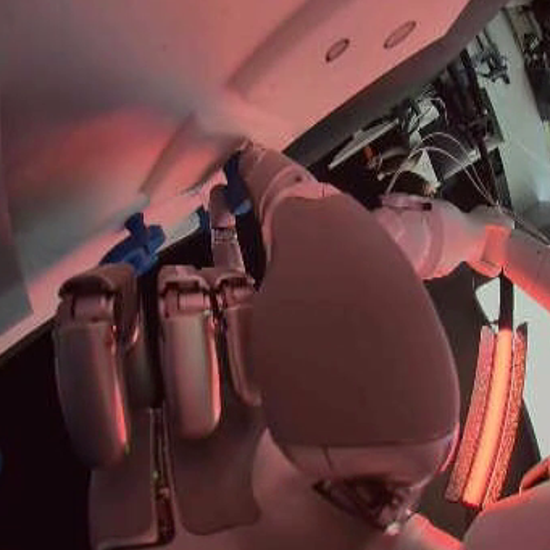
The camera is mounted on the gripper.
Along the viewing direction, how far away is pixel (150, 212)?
0.129 metres
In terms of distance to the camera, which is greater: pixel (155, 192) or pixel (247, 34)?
pixel (155, 192)
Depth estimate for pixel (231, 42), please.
0.050 metres
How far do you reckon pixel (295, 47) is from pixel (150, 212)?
0.120 metres
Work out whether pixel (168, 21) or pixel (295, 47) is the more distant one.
pixel (295, 47)
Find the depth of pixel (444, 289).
1.942 metres
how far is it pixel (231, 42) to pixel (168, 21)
0.023 metres
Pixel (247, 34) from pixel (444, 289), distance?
2.655 metres
